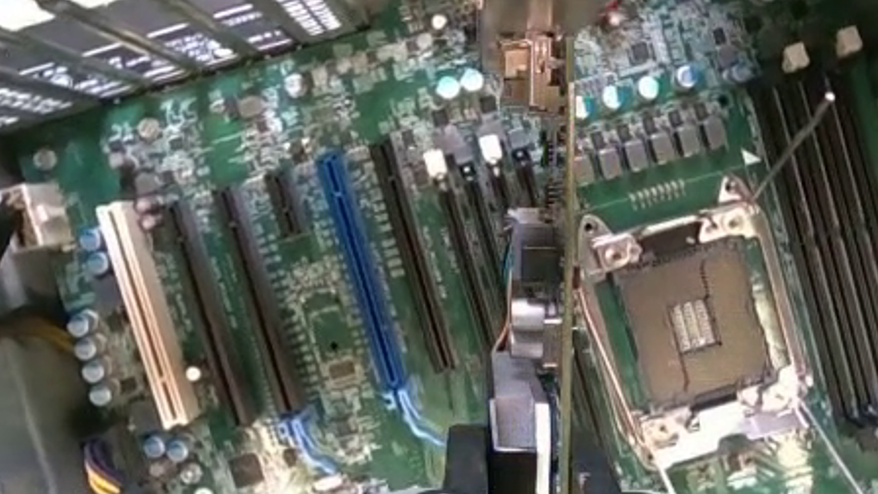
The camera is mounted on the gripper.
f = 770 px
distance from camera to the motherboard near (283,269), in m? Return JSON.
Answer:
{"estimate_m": 0.297}
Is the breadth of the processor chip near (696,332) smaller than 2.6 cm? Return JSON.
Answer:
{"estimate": false}
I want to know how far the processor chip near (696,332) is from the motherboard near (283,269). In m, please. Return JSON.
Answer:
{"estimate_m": 0.161}
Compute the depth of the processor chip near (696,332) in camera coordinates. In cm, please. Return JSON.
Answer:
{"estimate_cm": 29.6}
